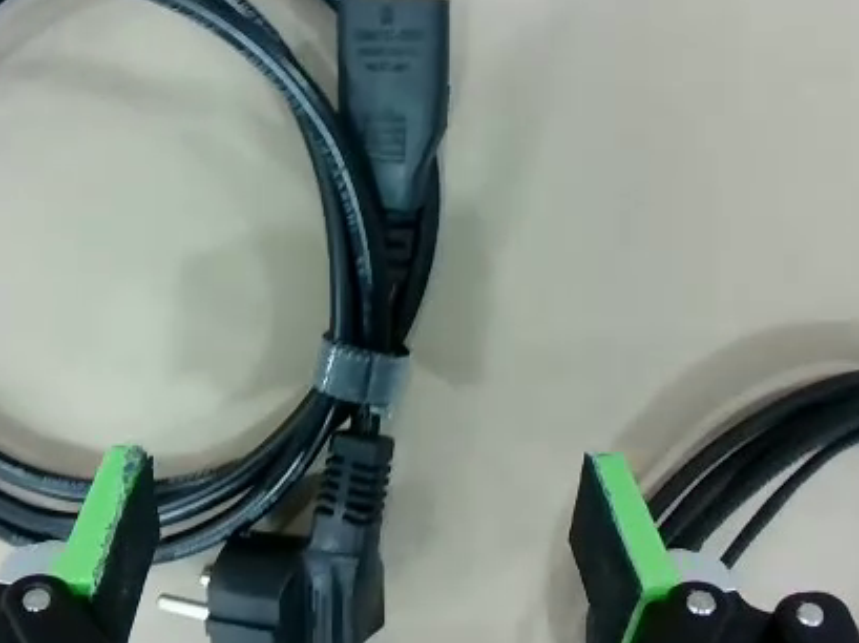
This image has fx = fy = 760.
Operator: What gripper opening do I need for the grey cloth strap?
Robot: Roughly 1.1 centimeters.
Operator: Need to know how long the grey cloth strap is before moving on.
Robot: Roughly 1.8 centimeters.
